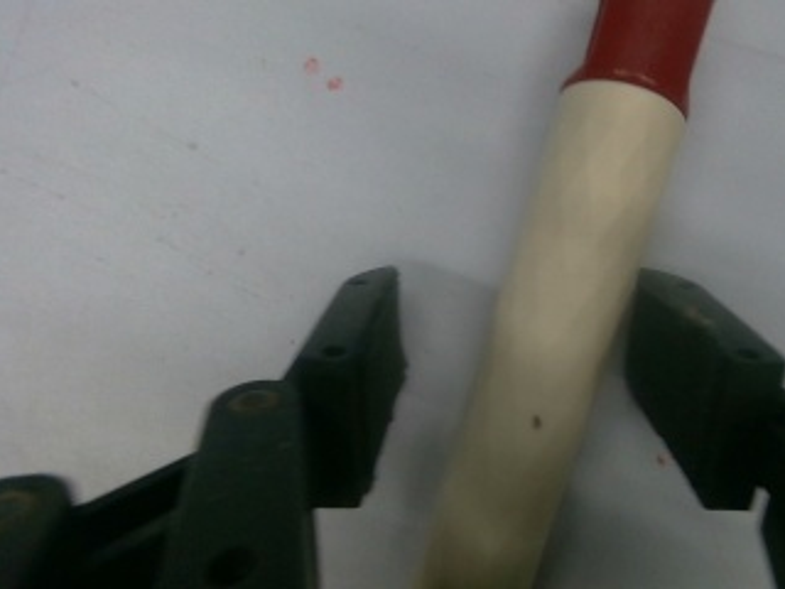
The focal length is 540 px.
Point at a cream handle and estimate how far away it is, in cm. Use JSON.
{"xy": [580, 246], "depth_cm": 8.2}
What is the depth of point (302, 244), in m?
0.110
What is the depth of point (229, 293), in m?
0.109
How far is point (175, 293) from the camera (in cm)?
10.9
